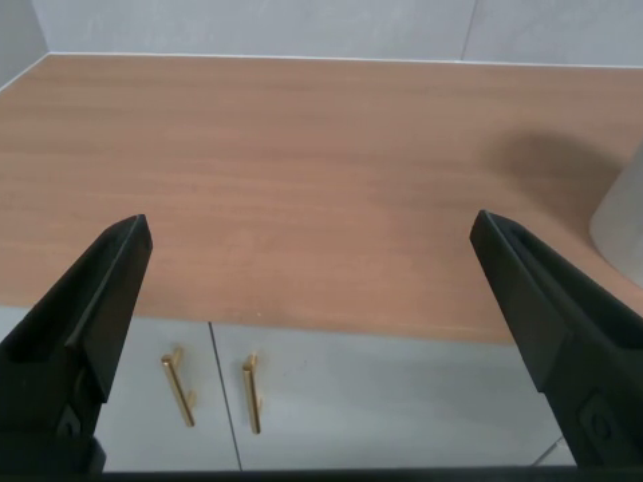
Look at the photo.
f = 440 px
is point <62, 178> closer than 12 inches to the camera no
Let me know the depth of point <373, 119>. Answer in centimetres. That's 65.5 centimetres.
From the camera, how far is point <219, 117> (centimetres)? Close to 63.9 centimetres.
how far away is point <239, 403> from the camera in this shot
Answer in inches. Maybe 21.2 inches.
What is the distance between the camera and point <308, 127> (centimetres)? I'd say 62.7 centimetres.
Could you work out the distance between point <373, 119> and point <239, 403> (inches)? It comes to 17.3 inches.
